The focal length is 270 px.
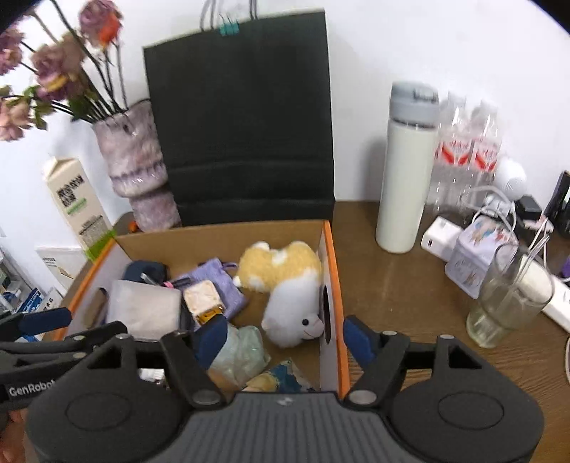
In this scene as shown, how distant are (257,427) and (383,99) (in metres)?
0.446

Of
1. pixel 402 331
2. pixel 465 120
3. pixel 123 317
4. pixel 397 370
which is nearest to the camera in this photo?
pixel 397 370

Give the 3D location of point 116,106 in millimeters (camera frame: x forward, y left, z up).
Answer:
(282, 249, 219)

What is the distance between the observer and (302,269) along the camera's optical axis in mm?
286

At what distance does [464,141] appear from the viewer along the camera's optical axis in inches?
12.84

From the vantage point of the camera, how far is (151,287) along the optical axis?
273mm

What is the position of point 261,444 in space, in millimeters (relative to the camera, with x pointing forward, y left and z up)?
(41, 5, -36)

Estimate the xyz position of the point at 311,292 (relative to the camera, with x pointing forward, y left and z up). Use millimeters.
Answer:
(275, -26, -38)

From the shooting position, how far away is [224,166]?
0.356m

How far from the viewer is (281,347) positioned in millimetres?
266

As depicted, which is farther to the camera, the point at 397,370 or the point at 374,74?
the point at 374,74

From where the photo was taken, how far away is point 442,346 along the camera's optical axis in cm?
7.7

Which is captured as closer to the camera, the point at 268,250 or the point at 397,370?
the point at 397,370

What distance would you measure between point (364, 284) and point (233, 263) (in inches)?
7.16

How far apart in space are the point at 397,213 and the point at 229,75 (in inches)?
11.01

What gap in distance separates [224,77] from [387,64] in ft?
0.801

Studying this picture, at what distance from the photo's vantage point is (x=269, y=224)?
0.330 meters

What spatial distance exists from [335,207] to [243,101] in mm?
253

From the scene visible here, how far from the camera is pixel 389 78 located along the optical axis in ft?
1.056

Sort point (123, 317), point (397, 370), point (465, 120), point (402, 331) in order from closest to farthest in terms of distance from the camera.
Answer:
point (397, 370) → point (123, 317) → point (402, 331) → point (465, 120)

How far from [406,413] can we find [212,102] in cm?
36.0

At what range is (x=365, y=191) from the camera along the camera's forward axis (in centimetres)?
47.3
